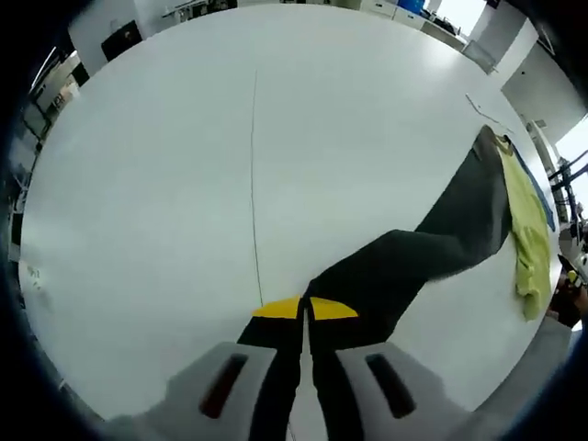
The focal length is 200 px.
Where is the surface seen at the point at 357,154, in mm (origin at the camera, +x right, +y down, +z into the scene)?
(49, -54, 162)

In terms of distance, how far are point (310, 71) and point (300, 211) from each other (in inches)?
7.54

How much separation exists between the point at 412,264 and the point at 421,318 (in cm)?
5.2

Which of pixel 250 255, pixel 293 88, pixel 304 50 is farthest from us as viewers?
pixel 304 50

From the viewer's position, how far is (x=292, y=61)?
206 millimetres

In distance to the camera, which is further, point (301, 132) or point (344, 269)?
point (301, 132)

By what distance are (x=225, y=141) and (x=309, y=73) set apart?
141 millimetres

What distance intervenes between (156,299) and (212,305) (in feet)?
0.177

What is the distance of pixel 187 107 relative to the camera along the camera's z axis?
16.9 cm

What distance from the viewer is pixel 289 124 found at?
0.548 feet

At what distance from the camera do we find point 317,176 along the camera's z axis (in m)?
0.153

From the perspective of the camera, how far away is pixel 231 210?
13.9cm

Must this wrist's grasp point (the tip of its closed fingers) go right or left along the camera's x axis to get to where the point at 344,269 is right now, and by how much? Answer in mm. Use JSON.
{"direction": "right", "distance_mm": 31}

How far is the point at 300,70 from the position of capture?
19.8 cm

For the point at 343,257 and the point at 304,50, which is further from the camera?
the point at 304,50

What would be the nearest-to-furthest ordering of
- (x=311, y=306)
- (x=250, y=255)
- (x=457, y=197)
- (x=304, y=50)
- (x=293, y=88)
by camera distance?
(x=311, y=306), (x=250, y=255), (x=457, y=197), (x=293, y=88), (x=304, y=50)

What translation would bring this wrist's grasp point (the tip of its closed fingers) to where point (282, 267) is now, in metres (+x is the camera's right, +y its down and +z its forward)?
(-0.012, -0.014, 0.006)

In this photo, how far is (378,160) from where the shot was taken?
16.3 cm

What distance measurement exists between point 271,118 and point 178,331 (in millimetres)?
203

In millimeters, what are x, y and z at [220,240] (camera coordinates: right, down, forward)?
(-61, 18, 132)

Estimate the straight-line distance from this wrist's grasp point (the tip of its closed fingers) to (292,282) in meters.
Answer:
0.007

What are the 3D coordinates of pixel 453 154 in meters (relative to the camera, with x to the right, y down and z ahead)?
(0.189, -0.076, 0.180)

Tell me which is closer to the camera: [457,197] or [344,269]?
[344,269]

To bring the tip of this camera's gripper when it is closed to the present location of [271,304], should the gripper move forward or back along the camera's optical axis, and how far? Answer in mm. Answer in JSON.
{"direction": "back", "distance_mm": 19}

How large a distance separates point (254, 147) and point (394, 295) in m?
0.164

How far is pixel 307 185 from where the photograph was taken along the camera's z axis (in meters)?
0.150

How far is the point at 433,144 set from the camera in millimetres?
180
